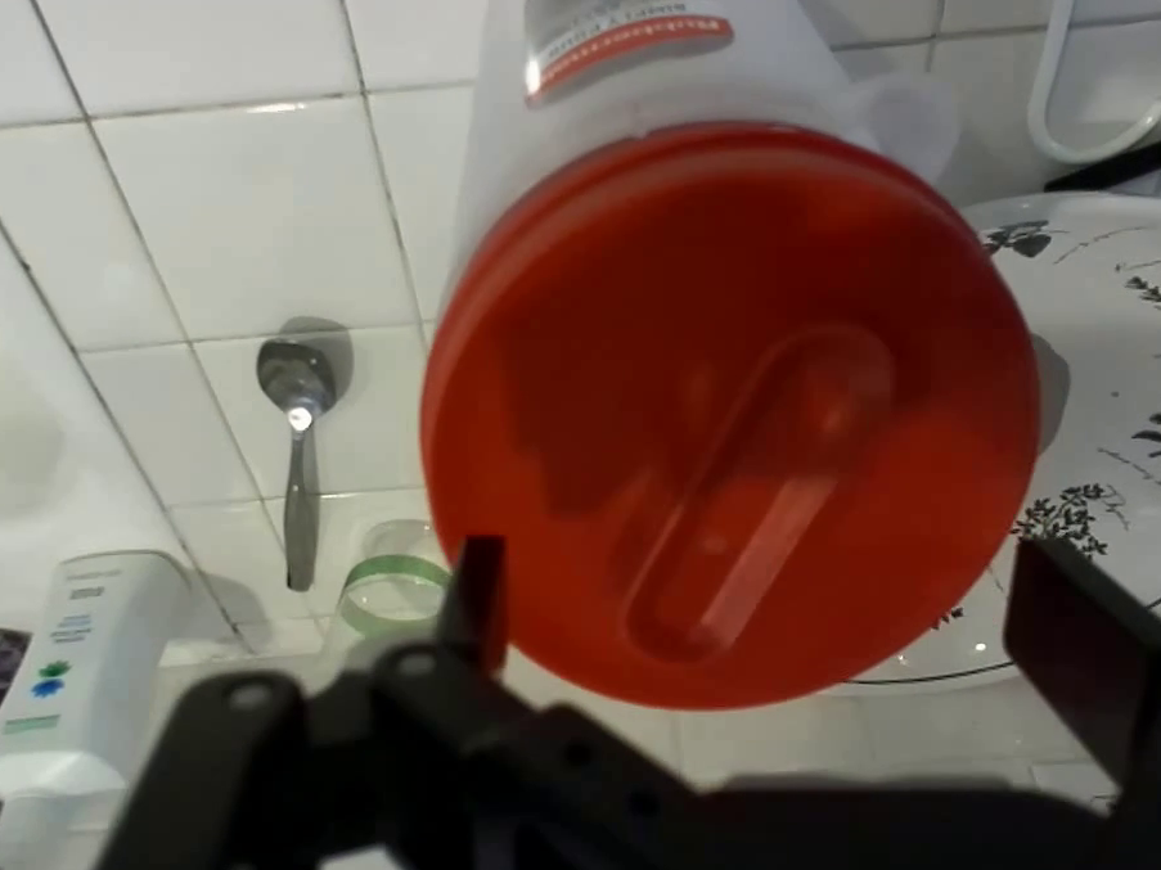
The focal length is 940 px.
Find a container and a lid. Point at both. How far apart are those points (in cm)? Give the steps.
Container: pixel (660, 104), depth ~ 17.5 cm
Lid: pixel (583, 450), depth ~ 17.0 cm
Difference across the image ~ 6.6 cm
Depth difference = 17.5 - 17.0 = 0.5 cm
Total distance = sqrt(difference across the image**2 + depth difference**2) = sqrt(6.6**2 + 0.5**2) = 6.6 cm
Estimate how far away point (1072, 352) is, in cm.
45.7
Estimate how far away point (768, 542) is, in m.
0.171
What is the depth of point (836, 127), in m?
0.169
